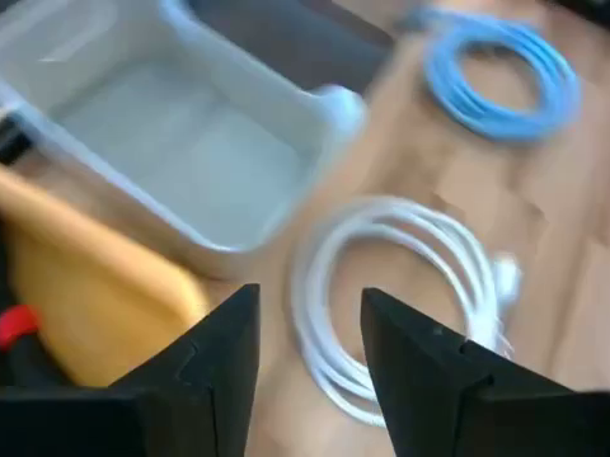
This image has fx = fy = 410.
Say whether the spot at (366,403) is located less than 630 mm from the camera that shot this. True or false?

true

Depth to the red tag at (13,326), please. In millimetres, please. A rough figure will do. Tell me briefly.

Estimated at 208 mm.

What is the depth value of the yellow bin at (56,316) in millimetres? A rough figure will do. Tell me briefly.

About 247 mm.

How far is the spot at (540,240) from where the picture was taken in millimetres? A rough figure will do. Tell me briefly.

About 350 mm from the camera.

Taking 200 mm as the threshold, is the spot at (189,262) beyond it from the camera? True or false?

true

For this image, determine the depth of the spot at (505,137). In millimetres, please. A rough figure will do. Tell me briefly.

Roughly 382 mm from the viewpoint.

Compute the depth of the spot at (379,279) in camera coordinates. In millimetres, please. A rough figure will do. Tell me briefly.

I'd estimate 306 mm.

Could you work out the distance between the yellow bin at (56,316) and the spot at (189,262) in millimetres? A rough figure will do. Tell me briefly.

About 89 mm.

